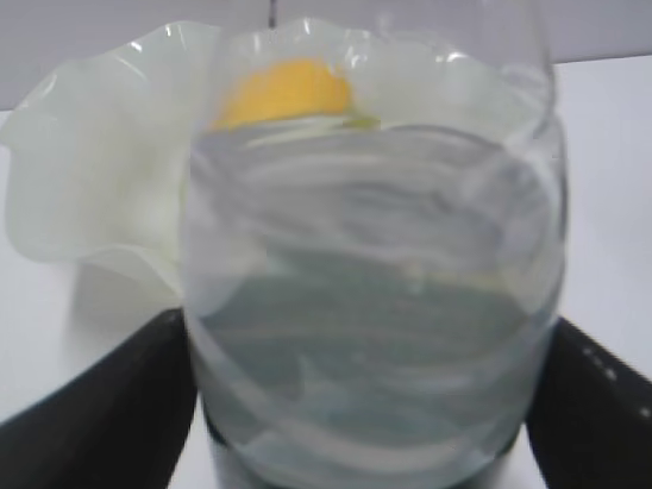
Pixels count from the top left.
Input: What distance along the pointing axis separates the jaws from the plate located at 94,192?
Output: 114 millimetres.
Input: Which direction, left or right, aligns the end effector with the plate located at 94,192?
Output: Left.
